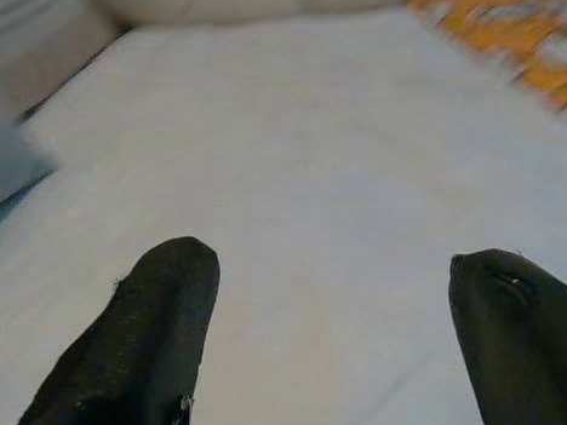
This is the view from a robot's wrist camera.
depth to pixel (410, 380): 30 centimeters
less depth (pixel (23, 141) vs pixel (3, 377)): pixel (3, 377)
pixel (410, 380) to pixel (284, 176) straight line: 28 centimeters
farther from viewpoint pixel (270, 354) vs pixel (131, 352): pixel (270, 354)
closest between pixel (34, 41) and pixel (284, 176): pixel (284, 176)
point-to-point distance pixel (34, 41)–pixel (3, 377): 65 centimeters
